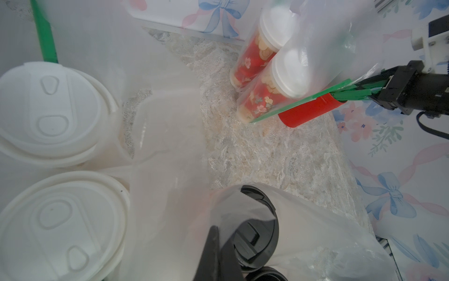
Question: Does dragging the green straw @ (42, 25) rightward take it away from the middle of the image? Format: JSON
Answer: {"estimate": "no"}

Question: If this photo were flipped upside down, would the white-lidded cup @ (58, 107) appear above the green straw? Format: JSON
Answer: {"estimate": "yes"}

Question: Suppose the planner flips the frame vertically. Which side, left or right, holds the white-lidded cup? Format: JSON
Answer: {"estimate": "left"}

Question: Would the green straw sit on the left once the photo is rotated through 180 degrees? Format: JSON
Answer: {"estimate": "no"}

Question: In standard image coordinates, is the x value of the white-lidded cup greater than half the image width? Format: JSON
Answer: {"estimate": "no"}

